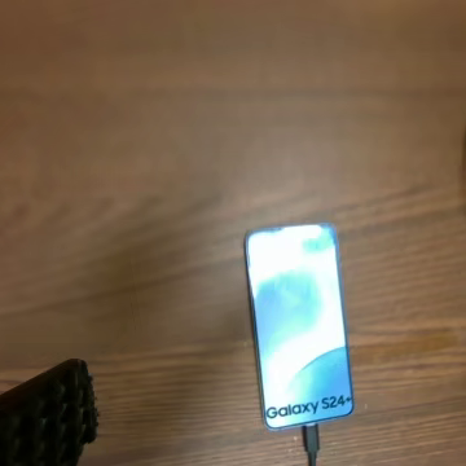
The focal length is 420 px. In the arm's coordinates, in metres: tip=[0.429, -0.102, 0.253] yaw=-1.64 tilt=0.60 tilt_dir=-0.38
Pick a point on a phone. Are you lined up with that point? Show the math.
Phone: pixel (293, 266)
Where the gripper would land if lowered vertically: (228, 309)
Error right in the picture ≈ 0.051 m
Error up in the picture ≈ 0.037 m
Picture right, in the arm's axes = (cos(yaw), sin(yaw)) = (cos(-1.64), sin(-1.64)) = (-0.069, -0.998)
Picture up, in the arm's axes = (-sin(yaw), cos(yaw)) = (0.998, -0.069)
Move = error right × picture right + error up × picture up = 0.051 × (-0.069, -0.998) + 0.037 × (0.998, -0.069) = (0.033, -0.053) m
New position = tip + move = (0.429, -0.102) + (0.033, -0.053) = (0.462, -0.155) m
Length of the move = √(0.033² + (-0.053)²) = 0.062 m
Lined up (within 0.02 m)? 0.062 ≥ 0.02, so no
